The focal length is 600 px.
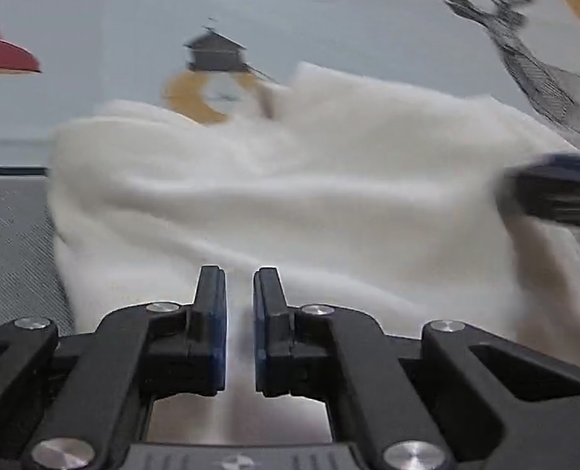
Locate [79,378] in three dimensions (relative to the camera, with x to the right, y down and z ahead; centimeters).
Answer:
(-2.9, 2.1, 8.0)

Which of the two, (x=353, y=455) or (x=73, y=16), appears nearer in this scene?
(x=353, y=455)

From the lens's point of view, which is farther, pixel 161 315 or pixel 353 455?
pixel 161 315

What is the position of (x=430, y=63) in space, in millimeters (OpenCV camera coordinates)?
(91, -106, 365)

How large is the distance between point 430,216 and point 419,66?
18.0 centimetres

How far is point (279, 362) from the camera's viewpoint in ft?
0.35

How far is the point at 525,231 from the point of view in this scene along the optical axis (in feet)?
0.70

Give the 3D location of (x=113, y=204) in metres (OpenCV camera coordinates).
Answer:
(-0.059, -0.009, 0.195)

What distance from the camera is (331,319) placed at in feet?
0.35

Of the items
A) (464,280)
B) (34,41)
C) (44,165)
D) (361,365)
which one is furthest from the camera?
(34,41)

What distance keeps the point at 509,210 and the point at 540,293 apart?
33mm

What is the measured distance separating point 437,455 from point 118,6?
307 mm

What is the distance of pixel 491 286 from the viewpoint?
211 mm

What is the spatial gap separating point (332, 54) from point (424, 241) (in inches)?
6.67

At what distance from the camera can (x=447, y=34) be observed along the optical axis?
0.39 m

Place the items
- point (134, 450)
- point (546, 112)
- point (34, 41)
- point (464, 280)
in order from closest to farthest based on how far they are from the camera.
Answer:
point (134, 450), point (464, 280), point (34, 41), point (546, 112)

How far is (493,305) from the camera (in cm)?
20.9

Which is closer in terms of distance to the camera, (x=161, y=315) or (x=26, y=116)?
(x=161, y=315)

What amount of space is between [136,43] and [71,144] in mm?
119

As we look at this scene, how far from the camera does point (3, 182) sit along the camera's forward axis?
0.23 metres

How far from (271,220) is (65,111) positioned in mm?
124

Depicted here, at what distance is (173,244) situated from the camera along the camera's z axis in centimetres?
19.2

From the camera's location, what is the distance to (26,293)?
0.689 feet
